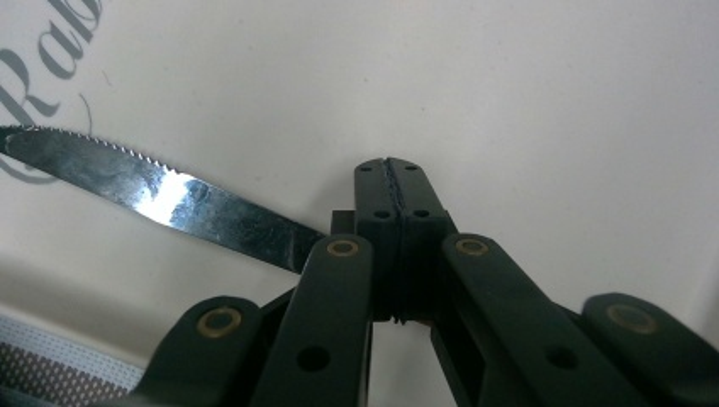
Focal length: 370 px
In terms of depth, which comes first from the camera: the spot at (416, 289) or the spot at (501, 116)? spot at (416, 289)
Work out how far the knife @ (160, 190) is from the camera's viewpoint. [meters] 0.10
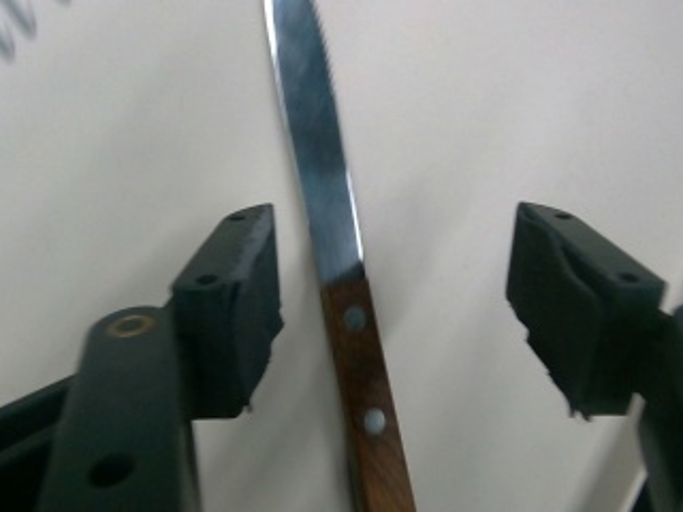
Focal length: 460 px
In terms of depth, which comes first from the camera: the knife @ (342, 265) or the spot at (41, 457)? spot at (41, 457)
Work out how far the spot at (308, 37) is from the camera's viewpoint. [meters] 0.13
